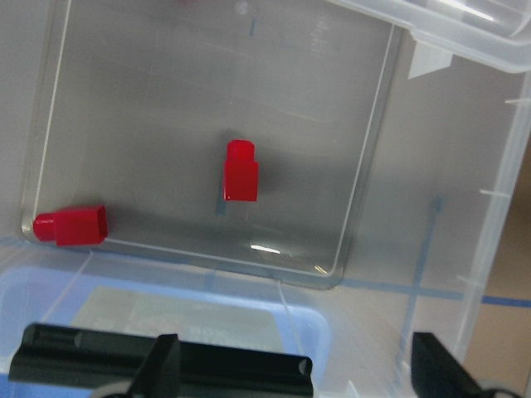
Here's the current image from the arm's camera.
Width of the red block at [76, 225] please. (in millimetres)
around 33 millimetres
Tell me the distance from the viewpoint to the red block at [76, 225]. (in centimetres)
around 34.2 centimetres
